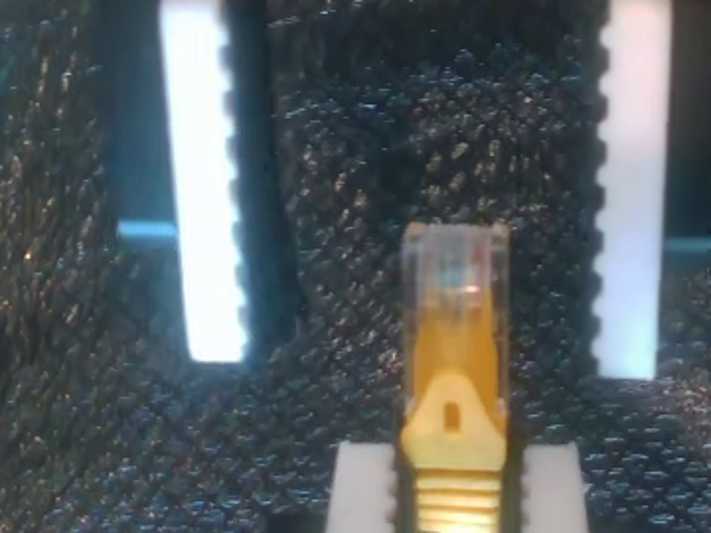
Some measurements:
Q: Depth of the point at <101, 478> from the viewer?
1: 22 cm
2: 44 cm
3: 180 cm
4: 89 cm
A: 2: 44 cm
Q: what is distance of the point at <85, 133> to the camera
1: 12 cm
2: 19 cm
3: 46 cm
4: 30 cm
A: 3: 46 cm
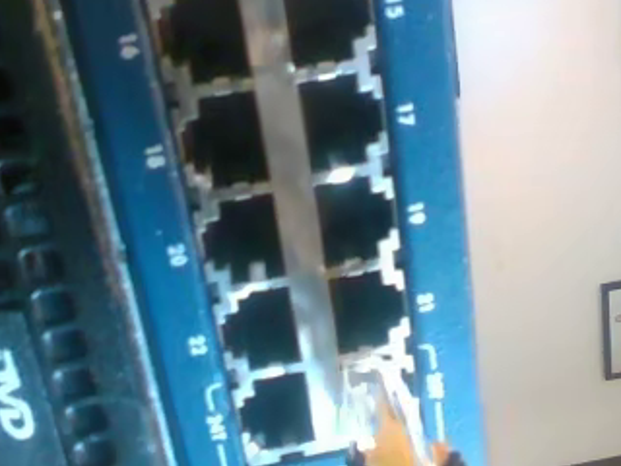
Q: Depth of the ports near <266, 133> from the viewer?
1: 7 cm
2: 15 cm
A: 2: 15 cm
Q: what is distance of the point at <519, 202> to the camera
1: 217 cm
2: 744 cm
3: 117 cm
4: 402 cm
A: 4: 402 cm
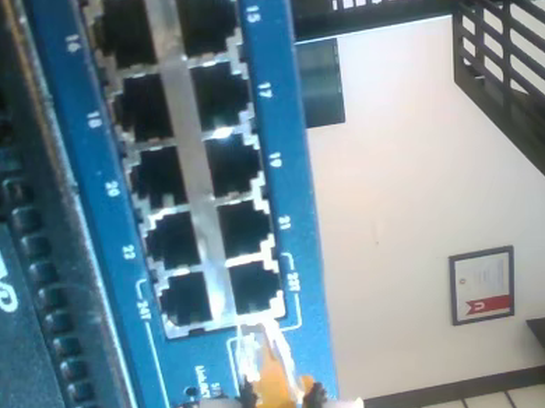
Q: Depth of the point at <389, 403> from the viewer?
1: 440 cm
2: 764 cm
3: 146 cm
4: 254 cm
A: 1: 440 cm
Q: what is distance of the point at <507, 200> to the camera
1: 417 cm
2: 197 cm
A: 1: 417 cm
